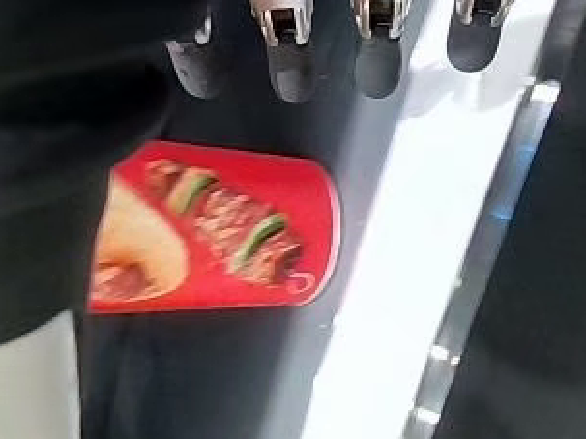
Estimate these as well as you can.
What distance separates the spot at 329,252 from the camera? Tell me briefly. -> Around 9.0 inches.
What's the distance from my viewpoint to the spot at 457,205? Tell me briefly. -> About 7.3 inches from the camera.
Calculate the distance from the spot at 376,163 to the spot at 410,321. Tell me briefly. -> Roughly 2.1 inches.
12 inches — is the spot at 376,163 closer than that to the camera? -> Yes.
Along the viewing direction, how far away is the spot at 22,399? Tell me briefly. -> Approximately 2.6 inches.
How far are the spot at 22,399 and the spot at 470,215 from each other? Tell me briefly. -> Estimated: 5.7 inches.
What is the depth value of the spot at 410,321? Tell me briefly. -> Maybe 7.9 inches.
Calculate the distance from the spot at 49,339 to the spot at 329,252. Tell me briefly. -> I get 6.6 inches.
